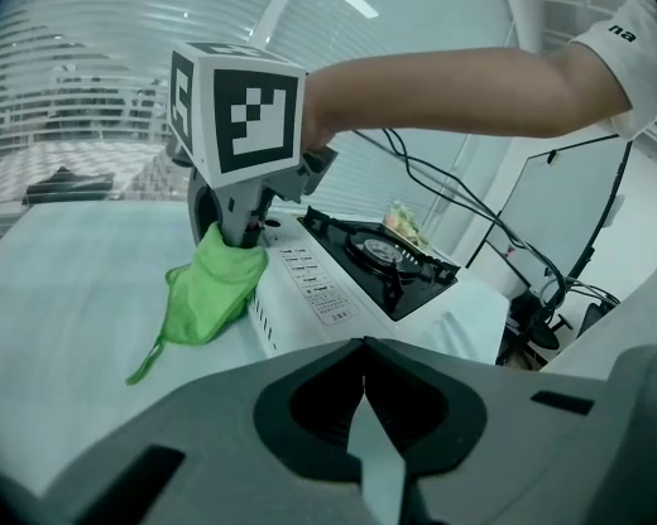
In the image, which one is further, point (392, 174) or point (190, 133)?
point (392, 174)

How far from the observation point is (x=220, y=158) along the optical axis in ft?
0.283

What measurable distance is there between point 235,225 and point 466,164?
1.854 m

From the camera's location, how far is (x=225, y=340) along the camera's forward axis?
18.9cm

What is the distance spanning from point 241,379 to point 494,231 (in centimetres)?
194.8

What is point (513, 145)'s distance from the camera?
118.8 cm

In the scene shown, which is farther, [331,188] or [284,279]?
[331,188]

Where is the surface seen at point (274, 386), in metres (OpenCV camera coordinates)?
(-0.020, 0.045, 0.064)

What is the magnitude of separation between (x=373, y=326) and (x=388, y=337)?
0.051ft

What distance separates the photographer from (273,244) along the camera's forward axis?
0.209 metres

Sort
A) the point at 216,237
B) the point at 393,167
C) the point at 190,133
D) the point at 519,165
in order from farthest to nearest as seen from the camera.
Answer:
the point at 519,165 → the point at 393,167 → the point at 216,237 → the point at 190,133

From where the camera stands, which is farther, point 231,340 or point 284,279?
point 231,340

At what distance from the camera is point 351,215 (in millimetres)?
669

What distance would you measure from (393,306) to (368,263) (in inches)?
3.01

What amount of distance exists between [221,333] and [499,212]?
6.710 ft

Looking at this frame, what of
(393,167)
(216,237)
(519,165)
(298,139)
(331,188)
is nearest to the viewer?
(298,139)

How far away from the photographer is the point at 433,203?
1.000 metres

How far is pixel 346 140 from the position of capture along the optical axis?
51.3 cm

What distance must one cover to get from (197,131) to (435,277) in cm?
32.2

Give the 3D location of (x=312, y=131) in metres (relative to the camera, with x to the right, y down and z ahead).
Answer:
(-0.016, -0.112, 0.143)

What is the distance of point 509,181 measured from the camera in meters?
1.291

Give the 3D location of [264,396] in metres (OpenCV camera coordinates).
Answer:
(-0.023, 0.046, 0.058)

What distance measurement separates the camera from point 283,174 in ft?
0.454
